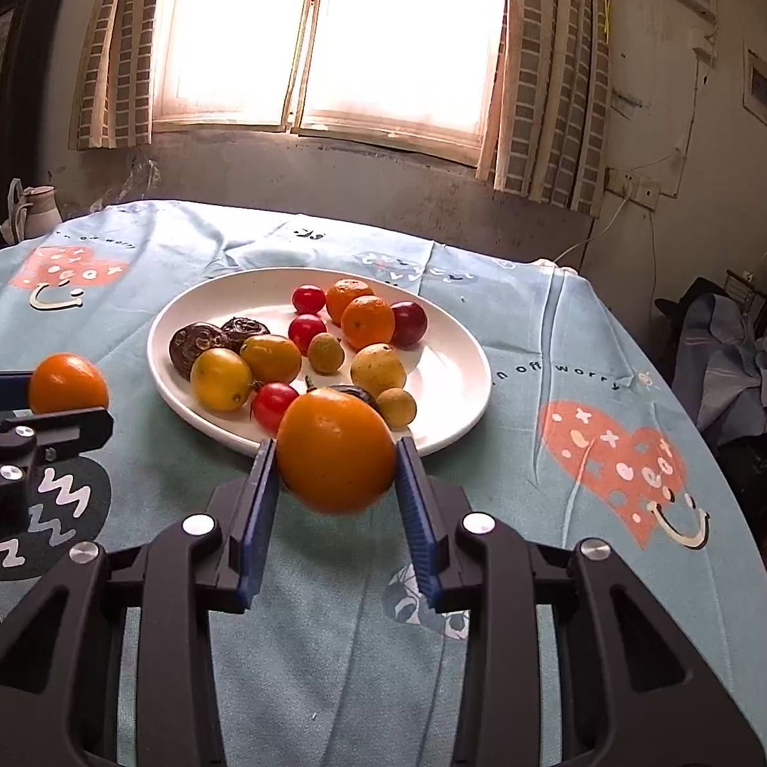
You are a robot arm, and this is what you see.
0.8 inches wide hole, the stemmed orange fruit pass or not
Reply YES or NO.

NO

